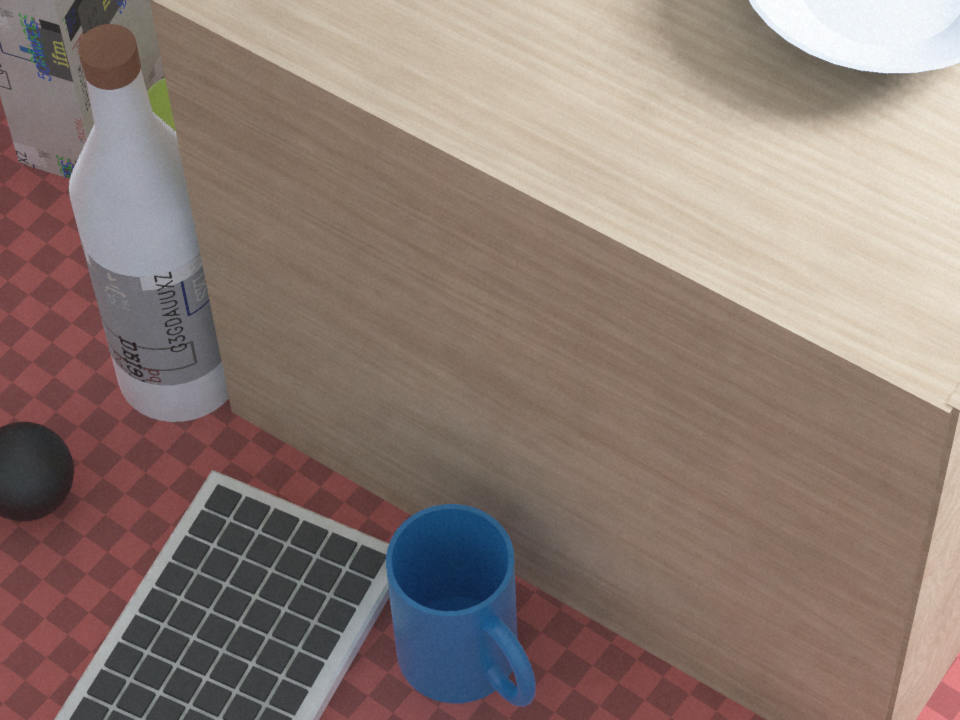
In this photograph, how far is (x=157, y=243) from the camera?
1.454 meters

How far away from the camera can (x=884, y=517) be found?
1.245m

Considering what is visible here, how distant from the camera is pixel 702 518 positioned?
4.435 ft

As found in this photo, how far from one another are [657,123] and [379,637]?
0.408m

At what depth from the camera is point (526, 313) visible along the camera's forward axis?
130.3 centimetres

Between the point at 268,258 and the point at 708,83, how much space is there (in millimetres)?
288

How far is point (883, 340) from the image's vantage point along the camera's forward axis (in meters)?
1.171

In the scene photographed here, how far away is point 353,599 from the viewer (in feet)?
4.959

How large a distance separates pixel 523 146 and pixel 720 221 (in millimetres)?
100

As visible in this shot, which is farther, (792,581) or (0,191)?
(0,191)

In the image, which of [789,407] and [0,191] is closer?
[789,407]

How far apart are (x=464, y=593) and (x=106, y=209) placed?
299 mm

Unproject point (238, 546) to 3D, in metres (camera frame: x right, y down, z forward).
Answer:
(-0.139, 0.107, 1.533)

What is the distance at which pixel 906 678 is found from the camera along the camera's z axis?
1.377m

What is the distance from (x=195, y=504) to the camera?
1.553 m

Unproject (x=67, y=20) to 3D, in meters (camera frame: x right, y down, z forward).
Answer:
(-0.244, -0.201, 1.578)

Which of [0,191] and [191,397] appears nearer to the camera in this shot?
[191,397]
